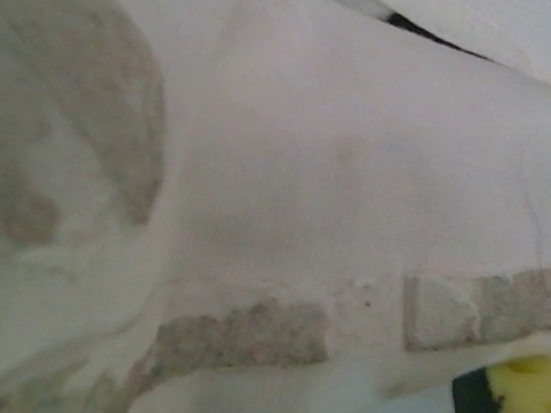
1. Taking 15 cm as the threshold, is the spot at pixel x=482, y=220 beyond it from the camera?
No.
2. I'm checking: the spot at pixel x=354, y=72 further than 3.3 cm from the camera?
Yes.
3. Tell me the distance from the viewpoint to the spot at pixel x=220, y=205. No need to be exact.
7 cm.
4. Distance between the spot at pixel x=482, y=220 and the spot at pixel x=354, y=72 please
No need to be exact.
3 cm.
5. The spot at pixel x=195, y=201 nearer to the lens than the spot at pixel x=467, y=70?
Yes.
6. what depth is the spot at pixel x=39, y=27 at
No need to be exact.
6 cm.
